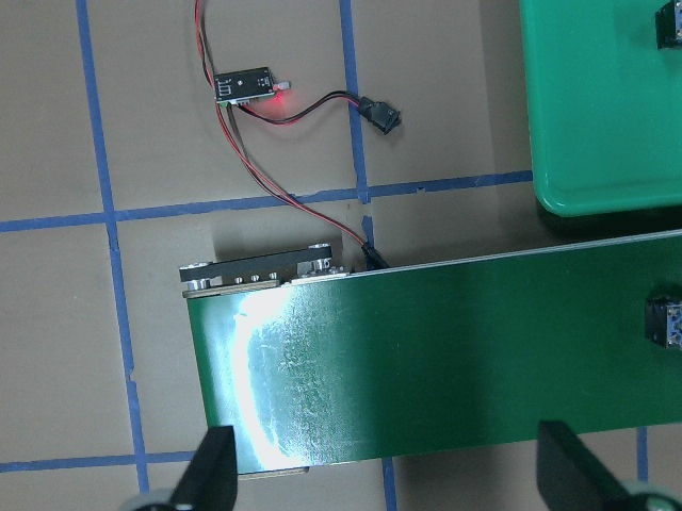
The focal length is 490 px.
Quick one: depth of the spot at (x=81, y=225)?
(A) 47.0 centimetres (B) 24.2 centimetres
A
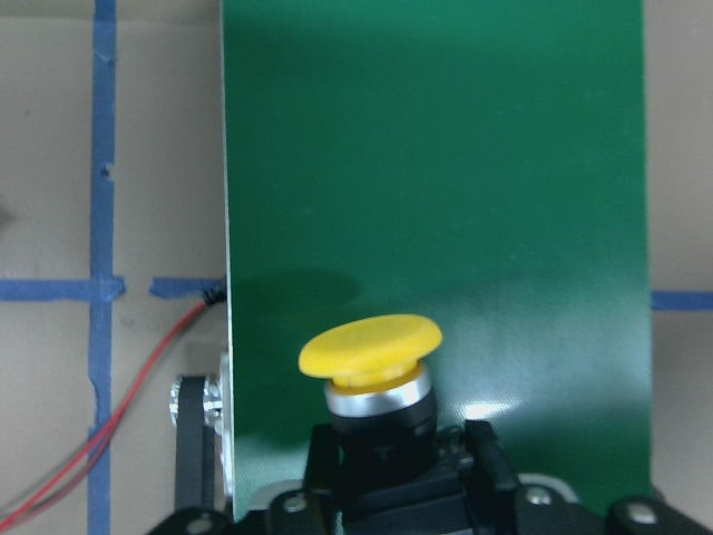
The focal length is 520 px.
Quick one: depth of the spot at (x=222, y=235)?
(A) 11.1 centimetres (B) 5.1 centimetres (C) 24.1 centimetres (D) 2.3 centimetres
C
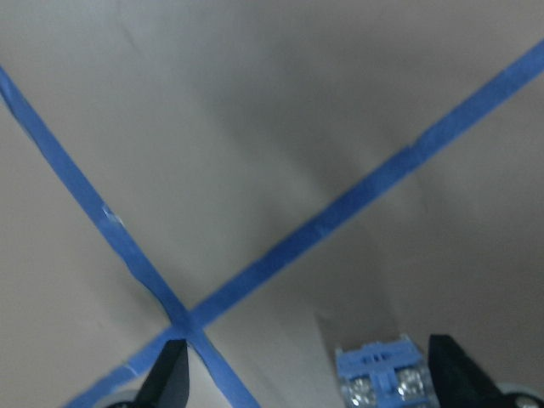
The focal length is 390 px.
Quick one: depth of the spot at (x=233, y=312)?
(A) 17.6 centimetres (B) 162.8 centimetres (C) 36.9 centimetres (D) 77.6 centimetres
A
